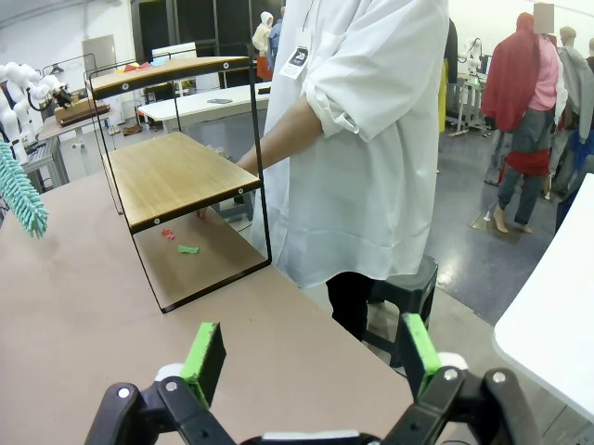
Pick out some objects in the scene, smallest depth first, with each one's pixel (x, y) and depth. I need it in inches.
white table: [546, 333]; 16.2 in
white table: [80, 316]; 18.7 in
black plastic stool: [414, 294]; 44.4 in
clothed mannequin: [525, 93]; 60.6 in
white table: [194, 108]; 70.6 in
white table: [50, 128]; 74.4 in
brown wooden box: [83, 109]; 77.2 in

